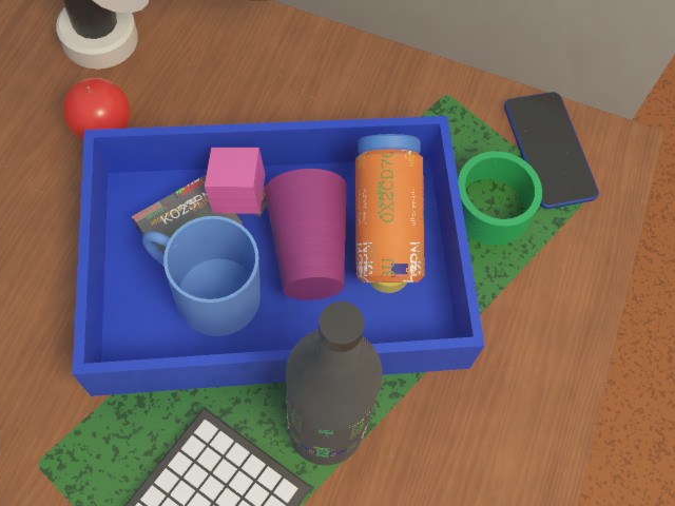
**Question:** Does the bottle near column 331, row 386 lie farther from the camera than the cup near column 309, row 231? Yes or no?
**Answer:** no

**Question:** Judging from the image, how far is the bottle near column 331, row 386 from the spot at column 536, row 131?
**Answer:** 49.4 cm

**Question:** How far is the phone near column 552, row 149 from the cup near column 309, row 231?
**Answer:** 32.7 cm

**Question:** Between the spot at column 271, row 127 and the spot at column 349, row 58, what's the distance?
**Answer:** 19.1 cm

**Question:** How far does the phone near column 552, row 149 lie from the point of view of this shot?
**Answer:** 96.1 cm

**Question:** Now determine: the spot at column 349, row 58 or the spot at column 265, row 475, which is farther from the camera?
**Answer:** the spot at column 349, row 58

